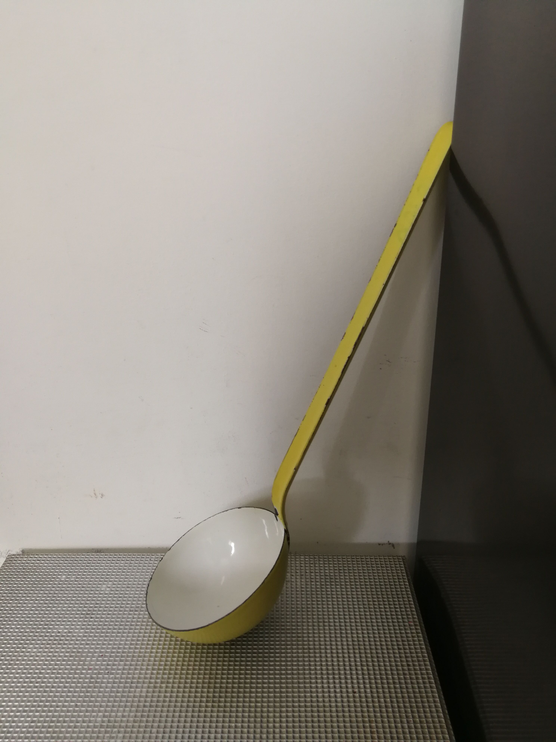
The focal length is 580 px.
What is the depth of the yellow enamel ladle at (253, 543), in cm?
35.7
